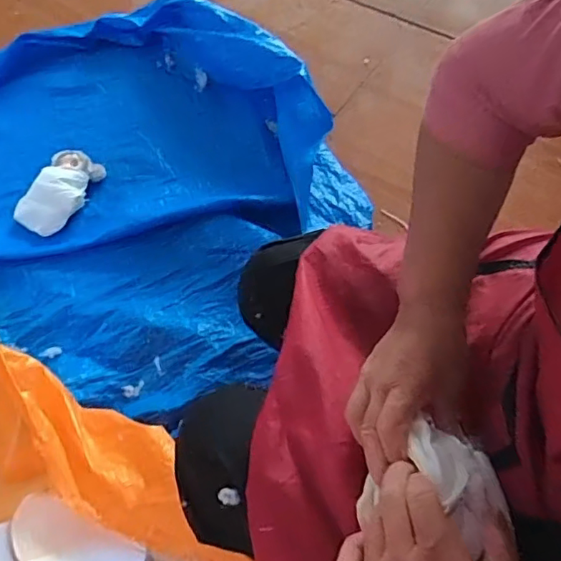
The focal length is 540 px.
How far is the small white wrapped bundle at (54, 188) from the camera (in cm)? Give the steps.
Edges: (87, 155), (27, 230)
True size ~ 19.0 cm
Size in the image = sqrt((87 - 27)**2 + (230 - 155)**2) = 96 px
Depth = focal length * true size / size in the image = 540 * 19.0 / 96 = 106.9 cm
